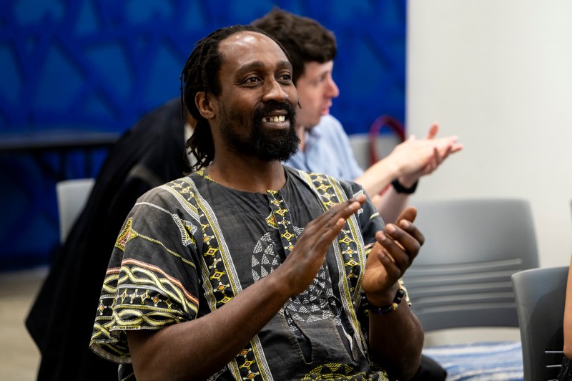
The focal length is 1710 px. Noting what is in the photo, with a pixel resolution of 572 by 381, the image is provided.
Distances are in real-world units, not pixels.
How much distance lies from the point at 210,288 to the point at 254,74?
1.77 ft

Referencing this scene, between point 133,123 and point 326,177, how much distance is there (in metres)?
8.44

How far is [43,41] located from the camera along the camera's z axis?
1208 cm

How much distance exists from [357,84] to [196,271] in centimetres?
1019

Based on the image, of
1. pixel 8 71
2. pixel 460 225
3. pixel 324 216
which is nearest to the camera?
pixel 324 216

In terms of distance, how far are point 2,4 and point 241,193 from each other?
331 inches

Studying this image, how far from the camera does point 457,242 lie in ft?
18.9

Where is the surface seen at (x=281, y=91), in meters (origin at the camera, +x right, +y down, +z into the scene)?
(-0.01, -0.22, 3.81)

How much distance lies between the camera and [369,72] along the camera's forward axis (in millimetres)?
13711

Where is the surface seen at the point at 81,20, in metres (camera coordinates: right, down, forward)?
(-1.46, -1.21, 12.18)

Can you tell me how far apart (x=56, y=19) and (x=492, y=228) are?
6847 millimetres

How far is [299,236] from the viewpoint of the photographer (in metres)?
3.54

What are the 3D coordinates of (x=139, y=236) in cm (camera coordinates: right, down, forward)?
(-30, 9, 350)

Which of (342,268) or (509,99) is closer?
(342,268)

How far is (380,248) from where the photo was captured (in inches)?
138

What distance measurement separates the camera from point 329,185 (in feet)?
13.4

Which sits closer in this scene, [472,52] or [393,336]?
[393,336]

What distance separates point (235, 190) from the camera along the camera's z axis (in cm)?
383

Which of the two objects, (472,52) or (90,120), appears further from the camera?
(90,120)

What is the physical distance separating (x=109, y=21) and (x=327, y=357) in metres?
8.94

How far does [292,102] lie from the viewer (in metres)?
3.86

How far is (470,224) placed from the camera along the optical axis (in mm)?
5781

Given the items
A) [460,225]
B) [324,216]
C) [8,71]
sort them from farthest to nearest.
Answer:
[8,71] > [460,225] > [324,216]
